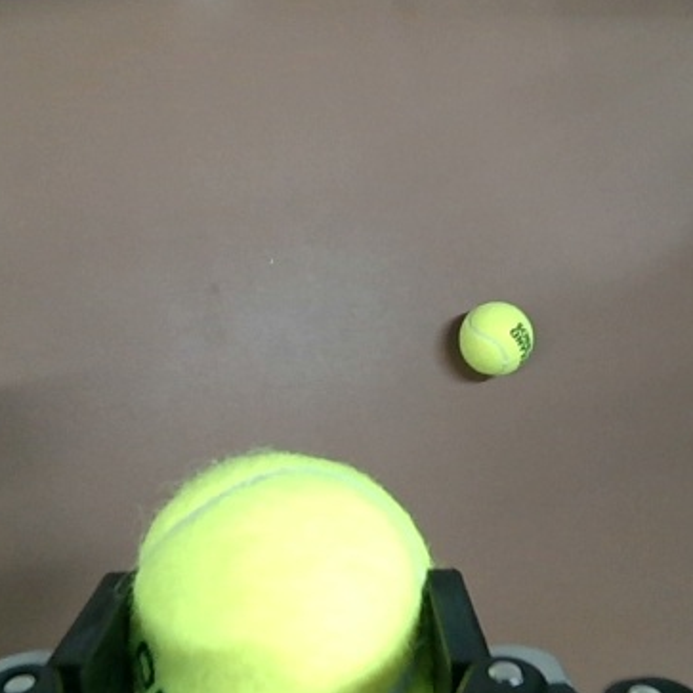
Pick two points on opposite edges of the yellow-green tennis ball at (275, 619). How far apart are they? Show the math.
Real size ~ 5.4 cm
Edges: (130, 619), (419, 619)
Size in the image = 419 - 130 = 289 px
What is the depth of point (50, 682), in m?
0.113
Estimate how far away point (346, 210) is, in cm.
69.7
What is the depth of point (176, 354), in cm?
63.0
